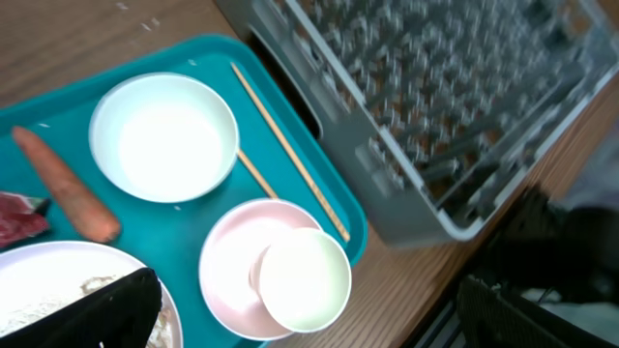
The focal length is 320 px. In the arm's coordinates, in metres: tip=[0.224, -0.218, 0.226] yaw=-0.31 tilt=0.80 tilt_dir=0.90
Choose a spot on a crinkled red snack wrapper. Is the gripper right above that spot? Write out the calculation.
Crinkled red snack wrapper: at (24, 223)
Going straight down, the gripper lands at: (229, 271)
Error right in the picture ≈ -0.162 m
Error up in the picture ≈ 0.035 m
Picture right, in the arm's axes = (cos(yaw), sin(yaw)) = (cos(-0.31), sin(-0.31)) = (0.952, -0.305)
Picture up, in the arm's axes = (-sin(yaw), cos(yaw)) = (0.305, 0.952)
Move = error right × picture right + error up × picture up = -0.162 × (0.952, -0.305) + 0.035 × (0.305, 0.952) = (-0.144, 0.083) m
Goal = tip + move = (0.224, -0.218) + (-0.144, 0.083) = (0.080, -0.135) m
Distance to move = √((-0.144)² + 0.083²) = 0.166 m
Lined up (within 0.02 m)? 0.166 ≥ 0.02, so no
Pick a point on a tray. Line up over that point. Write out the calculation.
Tray: at (166, 228)
Going straight down, the gripper lands at: (229, 271)
Error right in the picture ≈ -0.060 m
Error up in the picture ≈ 0.040 m
Picture right, in the arm's axes = (cos(yaw), sin(yaw)) = (cos(-0.31), sin(-0.31)) = (0.952, -0.305)
Picture up, in the arm's axes = (-sin(yaw), cos(yaw)) = (0.305, 0.952)
Move = error right × picture right + error up × picture up = -0.060 × (0.952, -0.305) + 0.040 × (0.305, 0.952) = (-0.045, 0.056) m
Goal = tip + move = (0.224, -0.218) + (-0.045, 0.056) = (0.179, -0.162) m
Distance to move = √((-0.045)² + 0.056²) = 0.072 m
Lined up before the move (within 0.02 m)? 0.072 ≥ 0.02, so no
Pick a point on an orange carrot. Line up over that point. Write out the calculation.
Orange carrot: at (95, 222)
Going straight down, the gripper lands at: (229, 271)
Error right in the picture ≈ -0.113 m
Error up in the picture ≈ 0.038 m
Picture right, in the arm's axes = (cos(yaw), sin(yaw)) = (cos(-0.31), sin(-0.31)) = (0.952, -0.305)
Picture up, in the arm's axes = (-sin(yaw), cos(yaw)) = (0.305, 0.952)
Move = error right × picture right + error up × picture up = -0.113 × (0.952, -0.305) + 0.038 × (0.305, 0.952) = (-0.096, 0.071) m
Goal = tip + move = (0.224, -0.218) + (-0.096, 0.071) = (0.128, -0.147) m
Distance to move = √((-0.096)² + 0.071²) = 0.119 m
Lined up before the move (within 0.02 m)? 0.119 ≥ 0.02, so no
